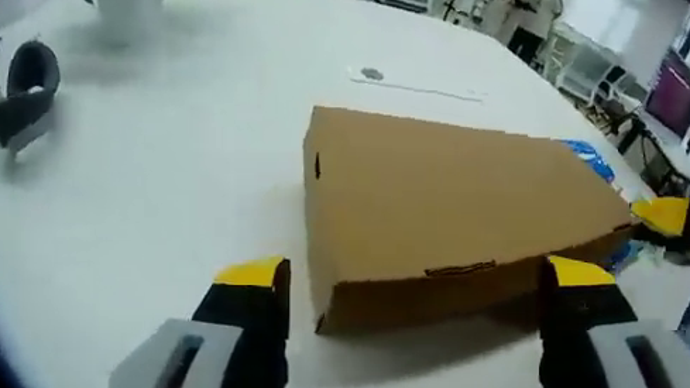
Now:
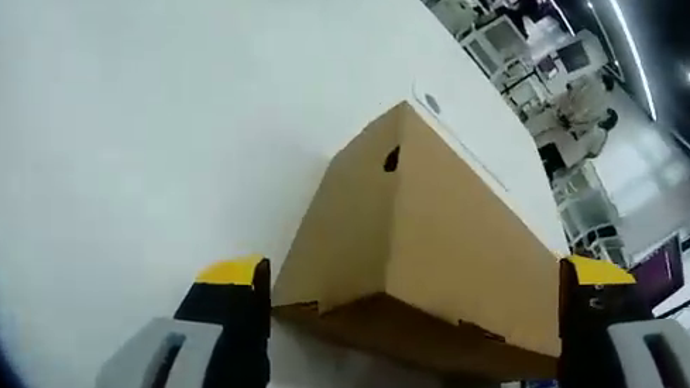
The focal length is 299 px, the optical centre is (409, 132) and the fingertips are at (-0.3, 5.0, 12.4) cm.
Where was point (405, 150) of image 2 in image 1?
[324, 151]
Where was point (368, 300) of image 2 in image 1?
[340, 293]
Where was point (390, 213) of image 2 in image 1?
[329, 211]
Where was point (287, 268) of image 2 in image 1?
[310, 290]
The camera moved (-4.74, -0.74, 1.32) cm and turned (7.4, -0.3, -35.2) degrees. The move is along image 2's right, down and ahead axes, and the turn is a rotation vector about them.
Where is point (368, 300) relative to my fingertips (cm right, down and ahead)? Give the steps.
Same point in image 1: (340, 293)
Lens distortion: too large to triangulate
Depth: about 10.2 cm
Right of the camera: about -1.6 cm
Down from the camera: about 6.5 cm
From the fingertips = (right, down, depth) - fingertips = (-1.6, 6.5, 10.2) - (-0.3, 5.0, 12.4) = (-1.3, 1.5, -2.2) cm
Between the fingers? maybe
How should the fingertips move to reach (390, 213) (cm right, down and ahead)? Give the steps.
Same point in image 1: (329, 211)
Lens distortion: small
Without the rotation = (329, 211) rotated by (-7.4, 0.3, 35.2) degrees = (285, 188)
Shift in x = 285 - 390 = -105 px
Pixels from centre = 285 - 409 = -124 px
Depth = (focal length * move right - pixels from centre * move ahead) / shift = (299 * (-4.74) - (-124) * 1.32) / (-105) = (-1417.26 - (-163.68)) / (-105) = -1253.58 / (-105) = 11.9 cm
Right of the camera: about -0.8 cm
Down from the camera: about 3.4 cm
From the fingertips = (right, down, depth) - fingertips = (-0.8, 3.4, 11.9) - (-0.3, 5.0, 12.4) = (-0.5, -1.6, -0.5) cm
Between the fingers? maybe
